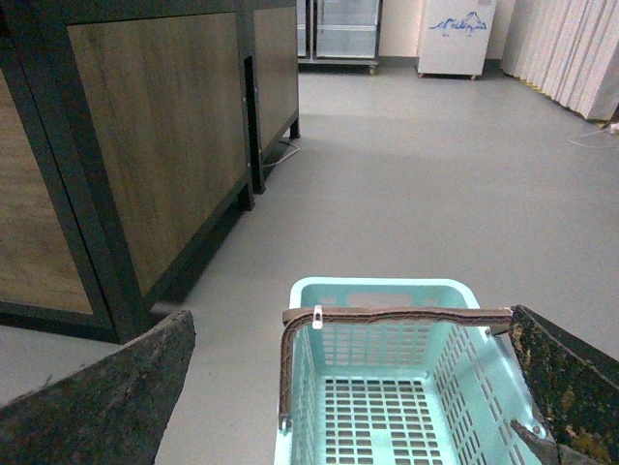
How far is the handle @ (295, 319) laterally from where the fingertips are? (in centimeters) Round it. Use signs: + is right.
-2
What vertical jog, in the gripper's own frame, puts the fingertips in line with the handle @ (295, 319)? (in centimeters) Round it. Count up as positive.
-20
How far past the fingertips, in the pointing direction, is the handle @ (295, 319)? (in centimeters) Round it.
23
